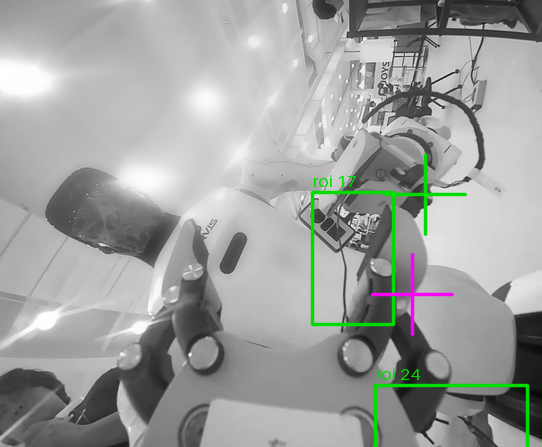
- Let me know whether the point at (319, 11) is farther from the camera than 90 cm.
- Yes
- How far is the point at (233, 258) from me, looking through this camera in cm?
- 34.2 cm
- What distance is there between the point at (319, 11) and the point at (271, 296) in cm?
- 250.2 cm
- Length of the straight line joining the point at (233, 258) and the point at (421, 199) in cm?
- 26.8 cm
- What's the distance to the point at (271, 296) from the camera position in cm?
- 33.9 cm
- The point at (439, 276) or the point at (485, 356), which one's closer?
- The point at (485, 356)
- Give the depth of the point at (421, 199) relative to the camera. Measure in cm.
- 17.4 cm
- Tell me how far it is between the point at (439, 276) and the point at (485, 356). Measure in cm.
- 12.5 cm
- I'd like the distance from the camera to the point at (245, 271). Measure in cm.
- 34.1 cm
